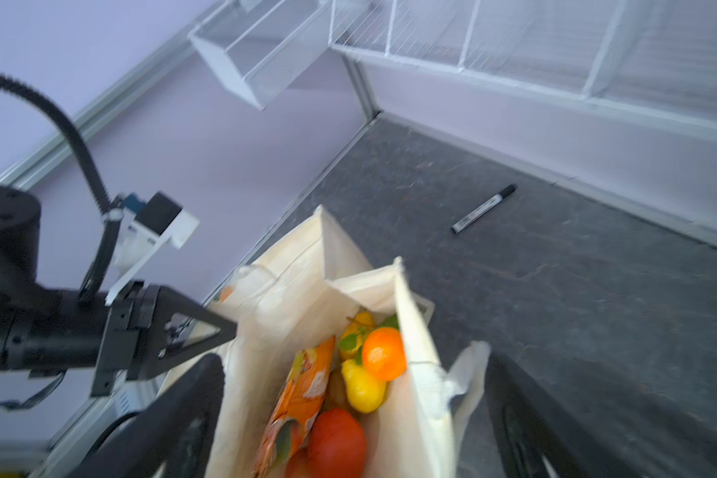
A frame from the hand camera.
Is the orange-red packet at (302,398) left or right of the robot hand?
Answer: left
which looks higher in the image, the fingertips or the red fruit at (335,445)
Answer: the fingertips
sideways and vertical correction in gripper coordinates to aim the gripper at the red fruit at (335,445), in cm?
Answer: 2cm left, then 32cm down
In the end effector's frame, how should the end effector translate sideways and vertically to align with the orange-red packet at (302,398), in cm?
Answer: 6cm left, then 28cm down
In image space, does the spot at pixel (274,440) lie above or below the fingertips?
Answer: below
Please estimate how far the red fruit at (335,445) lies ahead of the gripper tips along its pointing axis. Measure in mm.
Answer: ~136mm
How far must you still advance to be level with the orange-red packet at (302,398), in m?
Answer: ~0.16m
